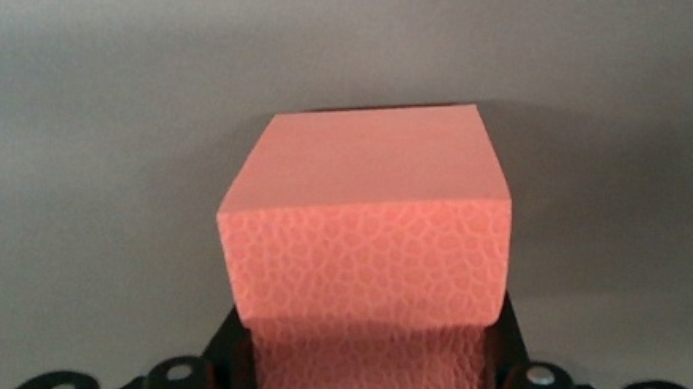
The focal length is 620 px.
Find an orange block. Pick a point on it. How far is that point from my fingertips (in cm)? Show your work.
Where the fingertips would meet: pixel (376, 337), depth ≈ 16.4 cm
Orange block: pixel (363, 218), depth ≈ 11.9 cm
Forward = object depth − fingertip depth = 11.9 − 16.4 = -4.5 cm
Right of the fingertips ≈ 0.0 cm
Down from the fingertips ≈ -4.0 cm
Total distance = √(forward² + right² + down²) = √((-4.5)² + 0.0² + (-4.0)²) = 6.0 cm
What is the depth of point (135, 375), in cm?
21.1
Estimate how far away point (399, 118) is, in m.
0.163
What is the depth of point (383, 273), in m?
0.124
